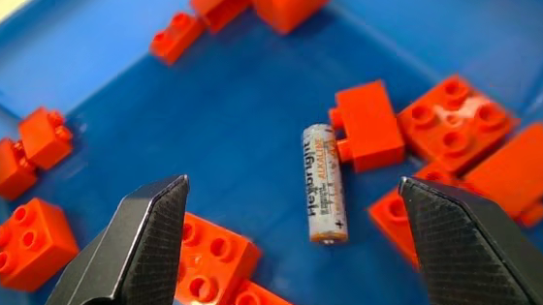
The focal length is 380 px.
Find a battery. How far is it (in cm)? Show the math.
Pixel: (324, 183)
Endpoints: (317, 124), (329, 243)
Size in pixels = sqrt((329 - 317)^2 + (243 - 124)^2) = 120 px
Actual size ≈ 5.0 cm
Distance = focal length * actual size / size in pixels = 380 * 5.0 / 120 = 15.8 cm
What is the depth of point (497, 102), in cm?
14.7
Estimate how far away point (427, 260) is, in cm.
8.9
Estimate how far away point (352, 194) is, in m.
0.154
